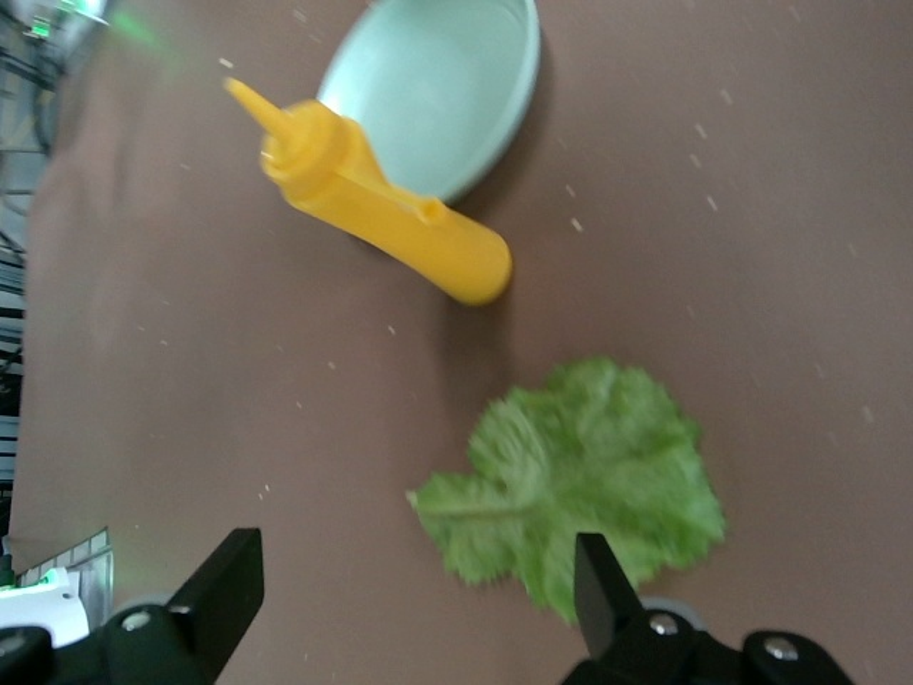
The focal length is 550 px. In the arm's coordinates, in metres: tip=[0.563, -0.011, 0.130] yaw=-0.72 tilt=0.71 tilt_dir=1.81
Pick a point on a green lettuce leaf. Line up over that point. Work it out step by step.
Green lettuce leaf: at (591, 453)
Where the gripper would land: (588, 525)
Error right in the picture ≈ 0.004 m
Error up in the picture ≈ 0.033 m
Picture right, in the arm's axes = (cos(yaw), sin(yaw)) = (cos(-0.72), sin(-0.72)) = (0.752, -0.659)
Picture up, in the arm's axes = (-sin(yaw), cos(yaw)) = (0.659, 0.752)
Move = error right × picture right + error up × picture up = 0.004 × (0.752, -0.659) + 0.033 × (0.659, 0.752) = (0.025, 0.022) m
Goal = tip + move = (0.563, -0.011) + (0.025, 0.022) = (0.588, 0.011) m
Distance to move = √(0.025² + 0.022²) = 0.033 m
Already lined up (within 0.02 m)? 0.033 ≥ 0.02, so no
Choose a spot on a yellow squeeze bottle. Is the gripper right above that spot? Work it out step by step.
Yellow squeeze bottle: at (318, 157)
Where the gripper would land: (588, 525)
Error right in the picture ≈ -0.042 m
Error up in the picture ≈ 0.142 m
Picture right, in the arm's axes = (cos(yaw), sin(yaw)) = (cos(-0.72), sin(-0.72)) = (0.752, -0.659)
Picture up, in the arm's axes = (-sin(yaw), cos(yaw)) = (0.659, 0.752)
Move = error right × picture right + error up × picture up = -0.042 × (0.752, -0.659) + 0.142 × (0.659, 0.752) = (0.062, 0.134) m
Goal = tip + move = (0.563, -0.011) + (0.062, 0.134) = (0.625, 0.123) m
Distance to move = √(0.062² + 0.134²) = 0.148 m
Lined up (within 0.02 m)? 0.148 ≥ 0.02, so no
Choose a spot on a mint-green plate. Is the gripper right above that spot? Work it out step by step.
Mint-green plate: at (432, 74)
Where the gripper would land: (588, 525)
Error right in the picture ≈ -0.095 m
Error up in the picture ≈ 0.309 m
Picture right, in the arm's axes = (cos(yaw), sin(yaw)) = (cos(-0.72), sin(-0.72)) = (0.752, -0.659)
Picture up, in the arm's axes = (-sin(yaw), cos(yaw)) = (0.659, 0.752)
Move = error right × picture right + error up × picture up = -0.095 × (0.752, -0.659) + 0.309 × (0.659, 0.752) = (0.132, 0.295) m
Goal = tip + move = (0.563, -0.011) + (0.132, 0.295) = (0.695, 0.284) m
Distance to move = √(0.132² + 0.295²) = 0.323 m
Lined up (within 0.02 m)? 0.323 ≥ 0.02, so no
